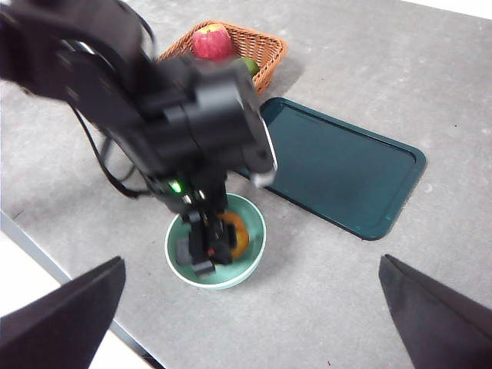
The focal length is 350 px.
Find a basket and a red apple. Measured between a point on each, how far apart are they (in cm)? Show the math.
Basket: at (267, 49), depth ≈ 60.5 cm
Red apple: at (211, 41), depth ≈ 59.5 cm
Difference in the image plane ≈ 9.7 cm
Depth difference = 60.5 - 59.5 = 1.0 cm
Straight-line distance = √(difference in the image plane² + depth difference²) = √(9.7² + 1.0²) = 9.8 cm
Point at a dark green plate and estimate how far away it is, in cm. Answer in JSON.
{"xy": [349, 174], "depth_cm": 48.7}
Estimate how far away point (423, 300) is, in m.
0.10
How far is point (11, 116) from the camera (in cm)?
67.1
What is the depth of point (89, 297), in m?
0.10
